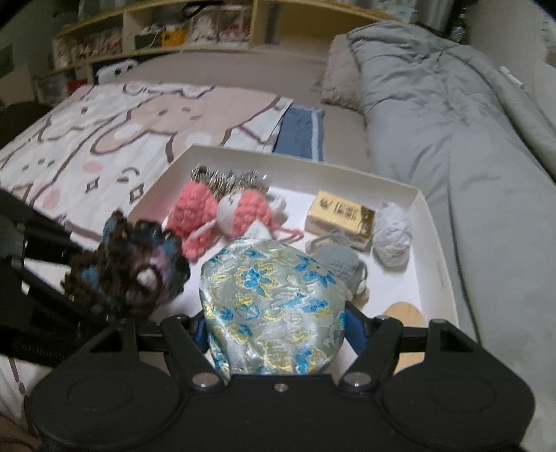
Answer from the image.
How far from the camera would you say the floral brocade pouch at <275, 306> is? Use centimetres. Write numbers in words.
Eleven centimetres.
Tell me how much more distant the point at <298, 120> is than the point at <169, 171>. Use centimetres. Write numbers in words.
Twenty-one centimetres.
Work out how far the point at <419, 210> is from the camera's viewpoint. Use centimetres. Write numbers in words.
Thirty centimetres.
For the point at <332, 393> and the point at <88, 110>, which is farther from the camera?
The point at <88, 110>.
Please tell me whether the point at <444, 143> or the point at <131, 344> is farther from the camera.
The point at <444, 143>.
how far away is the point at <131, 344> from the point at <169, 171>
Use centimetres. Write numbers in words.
Twenty-six centimetres.
